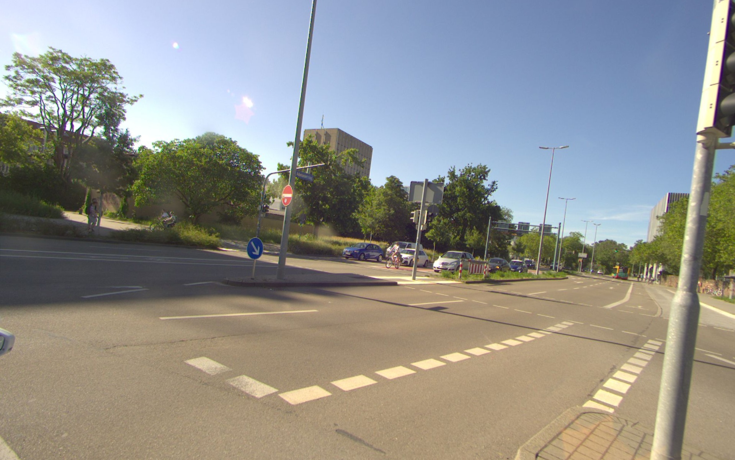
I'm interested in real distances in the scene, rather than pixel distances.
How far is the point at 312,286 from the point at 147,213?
32.5m

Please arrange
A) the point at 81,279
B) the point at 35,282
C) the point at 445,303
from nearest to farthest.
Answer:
the point at 35,282
the point at 81,279
the point at 445,303

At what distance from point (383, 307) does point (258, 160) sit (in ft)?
79.0

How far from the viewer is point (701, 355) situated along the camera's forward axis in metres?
2.56

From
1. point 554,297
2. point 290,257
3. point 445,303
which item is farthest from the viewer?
point 290,257

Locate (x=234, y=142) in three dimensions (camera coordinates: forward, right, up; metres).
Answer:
(31.16, -11.13, 7.74)

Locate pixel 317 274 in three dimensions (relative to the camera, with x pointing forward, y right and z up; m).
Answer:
(14.36, -1.96, -1.26)

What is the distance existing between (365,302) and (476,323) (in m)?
2.79

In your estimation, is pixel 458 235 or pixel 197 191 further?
pixel 458 235

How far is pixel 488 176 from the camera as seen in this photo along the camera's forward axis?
7733 centimetres

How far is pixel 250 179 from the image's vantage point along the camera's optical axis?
28.8m

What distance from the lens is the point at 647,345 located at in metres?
8.45

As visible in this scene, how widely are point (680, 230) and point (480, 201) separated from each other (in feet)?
101

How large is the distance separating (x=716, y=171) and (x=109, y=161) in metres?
23.2

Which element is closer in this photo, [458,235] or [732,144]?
[732,144]

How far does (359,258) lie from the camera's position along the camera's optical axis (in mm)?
29970

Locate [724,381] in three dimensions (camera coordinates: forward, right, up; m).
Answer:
(6.35, 5.96, -2.29)

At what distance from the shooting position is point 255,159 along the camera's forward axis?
2987cm

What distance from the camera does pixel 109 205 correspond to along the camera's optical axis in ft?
121

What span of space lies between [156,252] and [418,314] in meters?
14.0

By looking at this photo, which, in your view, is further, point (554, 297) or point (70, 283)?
point (554, 297)

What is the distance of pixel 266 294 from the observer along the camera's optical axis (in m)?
9.07

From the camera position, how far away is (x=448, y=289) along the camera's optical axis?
15610 mm
